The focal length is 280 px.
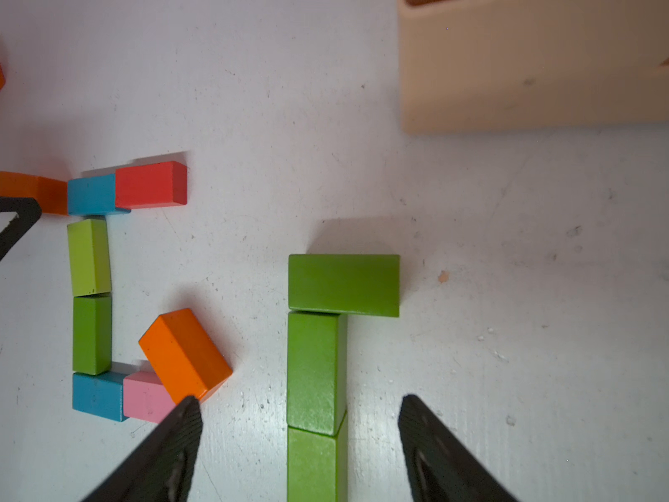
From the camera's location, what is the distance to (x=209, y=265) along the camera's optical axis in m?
0.206

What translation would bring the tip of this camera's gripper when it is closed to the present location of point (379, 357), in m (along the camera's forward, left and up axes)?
(0.082, -0.037, -0.010)

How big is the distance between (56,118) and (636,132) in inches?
17.15

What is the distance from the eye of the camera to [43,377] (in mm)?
249

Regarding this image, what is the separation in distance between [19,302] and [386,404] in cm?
37.2

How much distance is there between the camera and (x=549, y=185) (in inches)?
6.27

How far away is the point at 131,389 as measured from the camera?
204 mm

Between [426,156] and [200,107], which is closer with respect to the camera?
[426,156]

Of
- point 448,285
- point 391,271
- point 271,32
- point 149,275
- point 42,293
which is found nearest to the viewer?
point 391,271

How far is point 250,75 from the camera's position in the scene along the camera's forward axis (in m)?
0.200

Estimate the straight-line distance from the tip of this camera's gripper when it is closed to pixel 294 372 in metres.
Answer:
0.068

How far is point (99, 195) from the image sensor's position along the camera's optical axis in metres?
0.214

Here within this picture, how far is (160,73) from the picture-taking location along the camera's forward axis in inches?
8.63

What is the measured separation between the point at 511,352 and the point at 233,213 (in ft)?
0.626

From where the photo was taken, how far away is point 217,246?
0.671 ft

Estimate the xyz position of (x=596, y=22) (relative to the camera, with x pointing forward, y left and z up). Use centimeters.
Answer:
(8.9, -7.4, 6.1)

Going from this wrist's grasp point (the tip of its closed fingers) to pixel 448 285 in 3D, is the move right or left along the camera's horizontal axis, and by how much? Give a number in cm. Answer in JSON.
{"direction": "right", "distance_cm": 7.4}

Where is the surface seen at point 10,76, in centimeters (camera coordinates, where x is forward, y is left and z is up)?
(26.8, 35.4, 17.8)

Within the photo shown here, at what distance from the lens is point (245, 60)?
201 mm

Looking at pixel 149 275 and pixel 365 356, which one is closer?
pixel 365 356

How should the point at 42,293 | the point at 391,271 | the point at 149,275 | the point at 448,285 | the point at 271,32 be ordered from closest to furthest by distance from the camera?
the point at 391,271 → the point at 448,285 → the point at 271,32 → the point at 149,275 → the point at 42,293

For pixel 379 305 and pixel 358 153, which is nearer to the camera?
pixel 379 305

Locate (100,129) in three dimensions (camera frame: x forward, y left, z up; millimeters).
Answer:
(234, 214, 104)

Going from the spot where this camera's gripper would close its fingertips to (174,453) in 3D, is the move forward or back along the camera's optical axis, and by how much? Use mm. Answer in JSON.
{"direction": "back", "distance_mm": 23}

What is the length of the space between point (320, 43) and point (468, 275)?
0.546ft

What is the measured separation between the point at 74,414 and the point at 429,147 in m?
0.368
